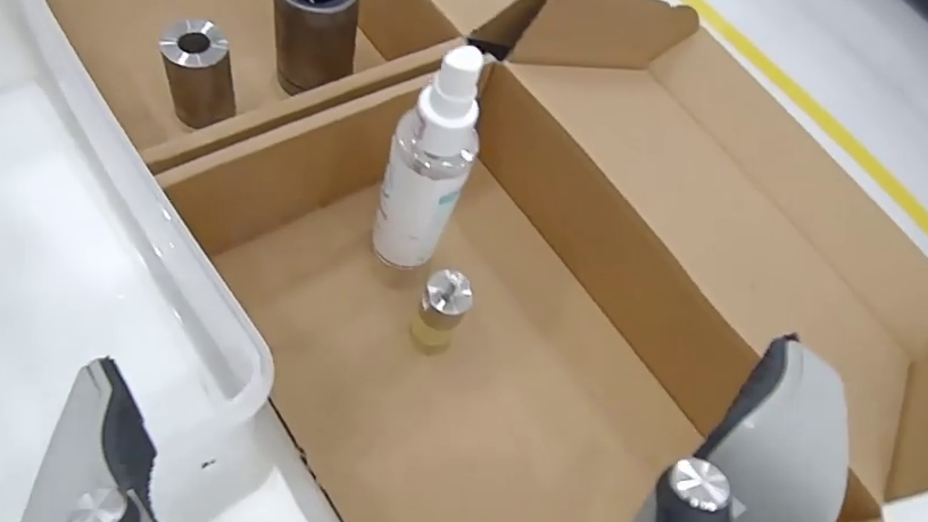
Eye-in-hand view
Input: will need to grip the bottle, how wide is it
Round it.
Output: 4 cm
